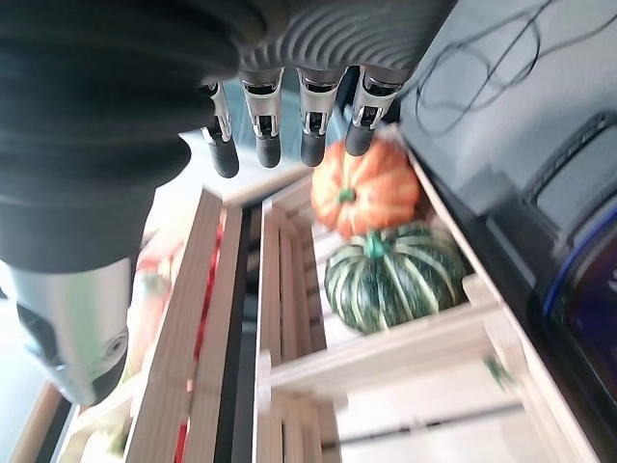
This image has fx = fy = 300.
Quick check: how far is the spot at pixel (320, 36) from the spot at pixel (361, 308)? Report lengths in metres.
Roughly 0.446 meters.
If you stretched a string from the spot at pixel (280, 39) straight to the spot at pixel (550, 433), how long would it be? Report lengths in metres.
Roughly 0.500 meters.
Which of the spot at pixel (263, 300) and the spot at pixel (280, 39) is at the greater distance from the camera?
The spot at pixel (263, 300).
What's the difference between how far the spot at pixel (550, 433) is and how far the spot at pixel (320, 36) is from the camera? Report lengths in metres.
Roughly 0.285 meters.
What's the depth of the spot at pixel (510, 342) in this frame? Report lengths in metres.
Roughly 0.371 meters.
